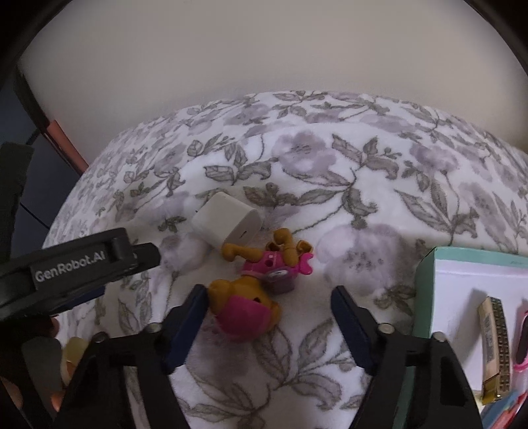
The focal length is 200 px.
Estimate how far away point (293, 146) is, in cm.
20.6
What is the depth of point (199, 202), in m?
0.19
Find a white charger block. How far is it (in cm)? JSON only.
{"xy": [224, 219], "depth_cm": 14.9}
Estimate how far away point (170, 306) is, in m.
0.15
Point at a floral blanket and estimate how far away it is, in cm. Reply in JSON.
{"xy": [380, 181], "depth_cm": 16.1}
